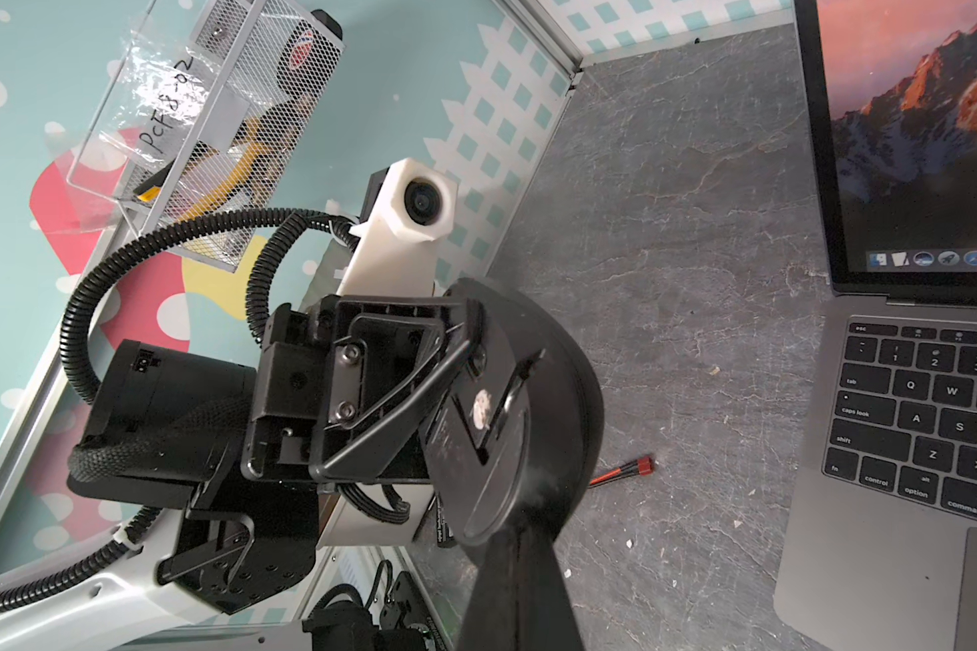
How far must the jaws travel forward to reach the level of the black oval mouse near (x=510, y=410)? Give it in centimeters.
The black oval mouse near (x=510, y=410) is 3cm ahead.
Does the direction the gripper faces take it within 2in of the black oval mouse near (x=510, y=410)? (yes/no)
yes
